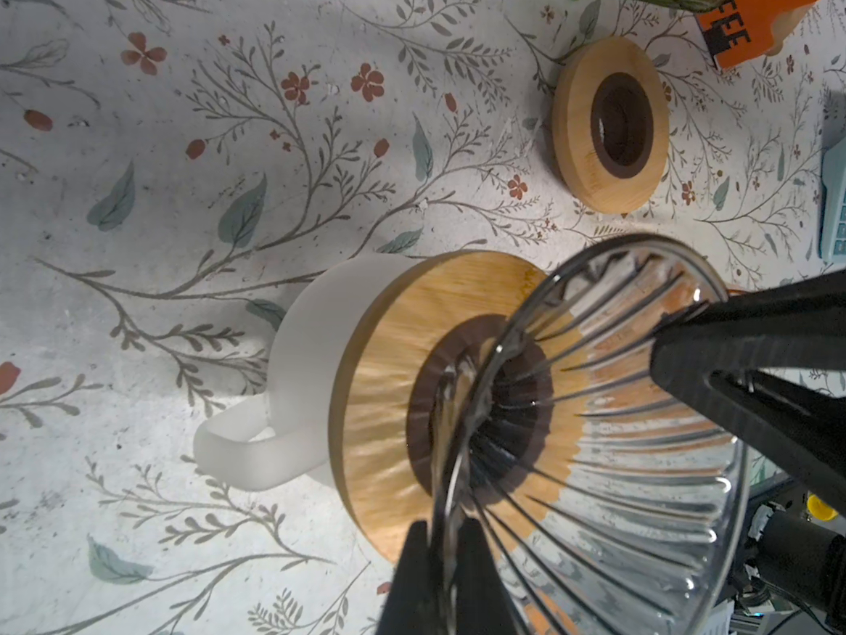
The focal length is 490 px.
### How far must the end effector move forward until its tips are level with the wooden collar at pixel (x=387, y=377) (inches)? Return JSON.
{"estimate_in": 2.0}

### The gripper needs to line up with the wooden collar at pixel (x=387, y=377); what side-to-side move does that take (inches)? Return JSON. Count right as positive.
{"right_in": -0.6}

